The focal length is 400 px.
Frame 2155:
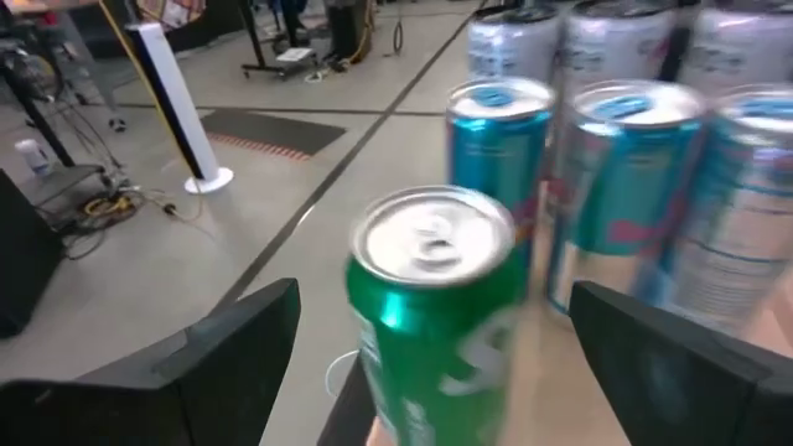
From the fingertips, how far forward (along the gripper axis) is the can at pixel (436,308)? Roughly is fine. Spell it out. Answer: one centimetre
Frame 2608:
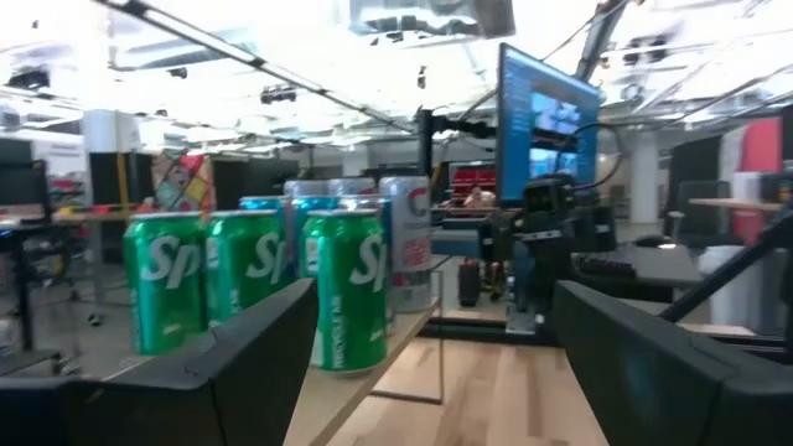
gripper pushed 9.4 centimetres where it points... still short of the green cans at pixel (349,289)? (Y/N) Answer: Y
